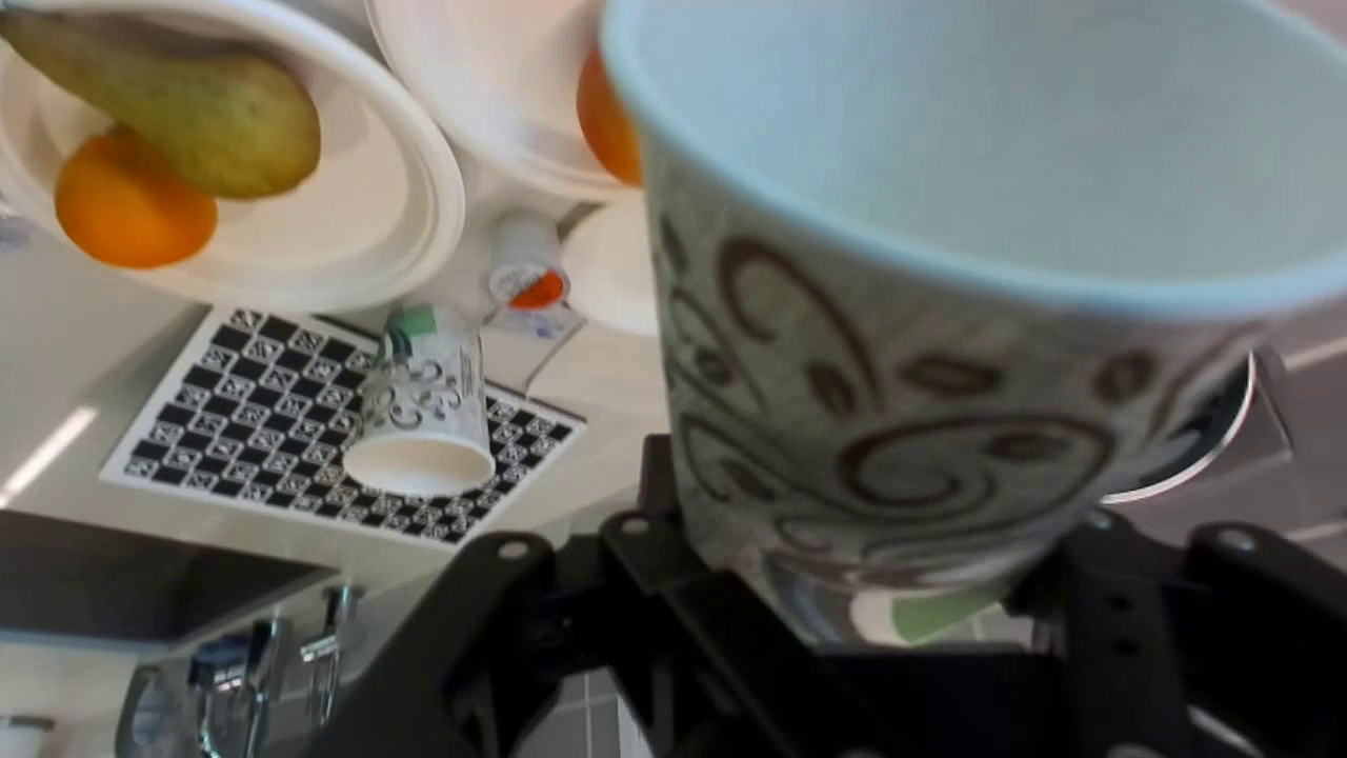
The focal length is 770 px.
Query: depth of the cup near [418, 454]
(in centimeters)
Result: 50.8 cm
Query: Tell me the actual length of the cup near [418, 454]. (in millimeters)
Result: 131 mm
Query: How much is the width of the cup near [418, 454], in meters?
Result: 0.075 m
